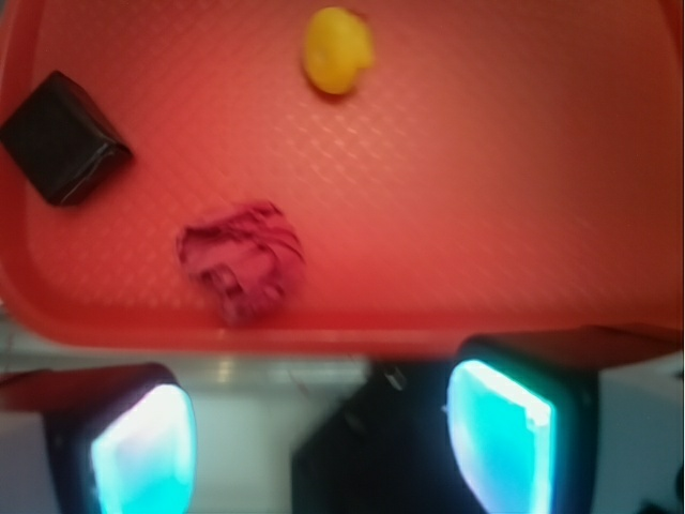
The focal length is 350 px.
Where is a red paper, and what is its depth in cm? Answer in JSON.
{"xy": [241, 259], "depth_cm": 13.3}
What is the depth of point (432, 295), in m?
0.178
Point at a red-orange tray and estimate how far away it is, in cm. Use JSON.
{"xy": [513, 213], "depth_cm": 17.6}
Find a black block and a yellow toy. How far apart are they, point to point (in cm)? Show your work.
Black block: pixel (63, 136), depth ≈ 15.0 cm
Yellow toy: pixel (336, 48), depth ≈ 14.8 cm
Offset in the image plane ≈ 12.8 cm
Depth offset = 15.0 − 14.8 = 0.2 cm
Total distance = √(offset in the image plane² + depth offset²) = √(12.8² + 0.2²) = 12.8 cm
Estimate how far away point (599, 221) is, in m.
0.177
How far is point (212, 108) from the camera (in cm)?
17.2
